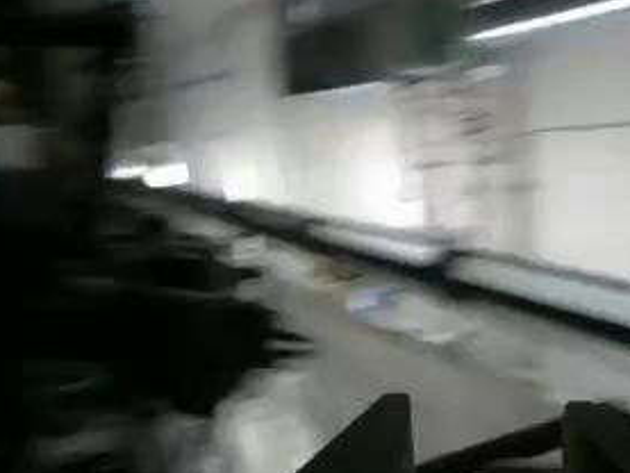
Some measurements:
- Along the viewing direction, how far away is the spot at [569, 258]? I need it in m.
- 2.896 meters.
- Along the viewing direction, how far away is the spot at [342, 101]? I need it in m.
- 4.203 meters.
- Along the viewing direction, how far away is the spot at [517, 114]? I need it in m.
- 3.108 meters.
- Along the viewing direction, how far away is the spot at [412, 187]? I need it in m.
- 3.721 meters.
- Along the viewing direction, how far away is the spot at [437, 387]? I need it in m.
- 3.292 meters.
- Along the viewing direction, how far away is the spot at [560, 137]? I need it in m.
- 2.885 meters.
